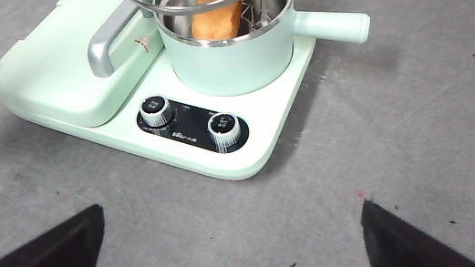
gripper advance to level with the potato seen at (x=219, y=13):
14 inches
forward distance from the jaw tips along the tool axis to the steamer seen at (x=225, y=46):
12 inches
